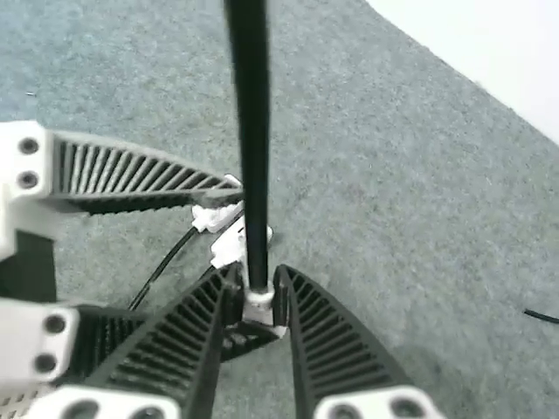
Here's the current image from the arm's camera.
real distance the small white two-prong plug at <257, 304> to pixel <306, 101> - 31.8 cm
real distance pixel <148, 257> to pixel <36, 17> - 31.0 cm
depth of the small white two-prong plug at <257, 304> - 12.7 cm
measured distance pixel <184, 178> to pixel <447, 14> - 40.3 cm
nearest pick (pixel <521, 297>, pixel <306, 101>) - pixel <521, 297>
